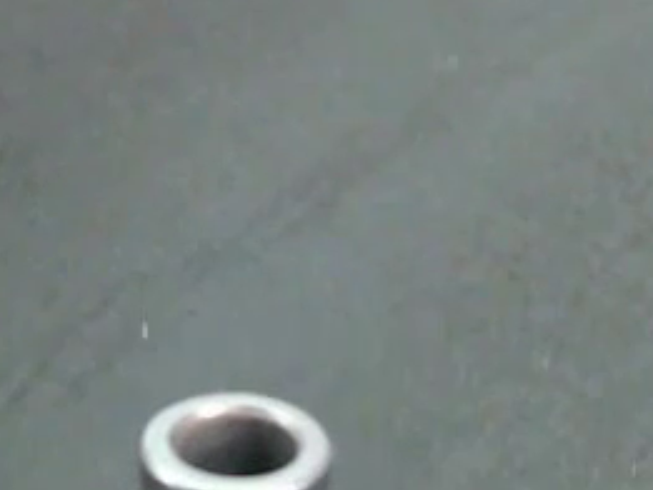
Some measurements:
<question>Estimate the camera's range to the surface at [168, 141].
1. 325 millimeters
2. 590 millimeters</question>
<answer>1</answer>
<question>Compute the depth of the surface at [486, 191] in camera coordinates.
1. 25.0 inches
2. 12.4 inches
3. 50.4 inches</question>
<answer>2</answer>
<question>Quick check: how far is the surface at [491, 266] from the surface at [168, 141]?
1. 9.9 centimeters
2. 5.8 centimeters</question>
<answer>1</answer>
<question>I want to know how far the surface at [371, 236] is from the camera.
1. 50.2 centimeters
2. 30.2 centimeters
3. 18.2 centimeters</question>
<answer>2</answer>
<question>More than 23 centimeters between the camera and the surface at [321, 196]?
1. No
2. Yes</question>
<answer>2</answer>
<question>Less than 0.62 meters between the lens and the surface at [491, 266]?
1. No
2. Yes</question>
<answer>2</answer>
